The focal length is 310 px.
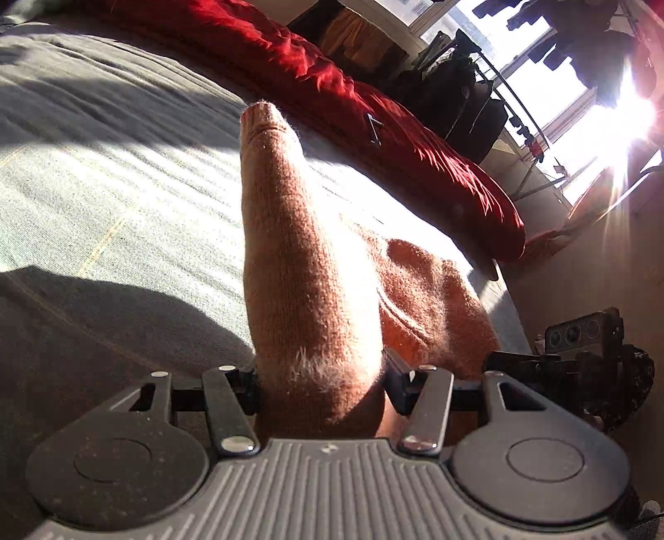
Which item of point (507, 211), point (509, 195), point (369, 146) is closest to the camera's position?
point (369, 146)

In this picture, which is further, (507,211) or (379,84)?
(379,84)

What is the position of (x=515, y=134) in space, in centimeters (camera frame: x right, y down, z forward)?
(168.3, -131.5, 219.7)

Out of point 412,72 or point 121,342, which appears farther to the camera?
point 412,72

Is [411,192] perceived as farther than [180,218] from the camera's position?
Yes

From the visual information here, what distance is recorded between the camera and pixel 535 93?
192.5 centimetres

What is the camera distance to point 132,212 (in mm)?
237

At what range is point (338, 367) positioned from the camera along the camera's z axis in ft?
0.37

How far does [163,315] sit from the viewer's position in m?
0.21

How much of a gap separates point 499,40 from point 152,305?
2.87 metres

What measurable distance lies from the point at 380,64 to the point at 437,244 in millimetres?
1353

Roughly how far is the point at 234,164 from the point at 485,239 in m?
0.89

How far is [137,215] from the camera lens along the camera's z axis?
0.24m

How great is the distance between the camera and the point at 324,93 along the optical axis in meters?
0.65

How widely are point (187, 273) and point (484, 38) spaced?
274.9 centimetres

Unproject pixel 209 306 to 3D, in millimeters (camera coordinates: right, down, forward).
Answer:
(-99, 21, 244)

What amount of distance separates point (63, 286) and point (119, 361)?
7.1 cm

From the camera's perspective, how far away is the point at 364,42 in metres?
1.31

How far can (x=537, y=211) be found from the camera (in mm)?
2039

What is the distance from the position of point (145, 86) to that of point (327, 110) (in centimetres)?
43.1

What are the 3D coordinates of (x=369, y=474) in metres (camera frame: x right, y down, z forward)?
(0.008, 0.037, 0.051)

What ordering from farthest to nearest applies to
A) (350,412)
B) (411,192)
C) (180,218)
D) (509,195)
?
(509,195) > (411,192) > (180,218) > (350,412)

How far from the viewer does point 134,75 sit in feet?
1.17
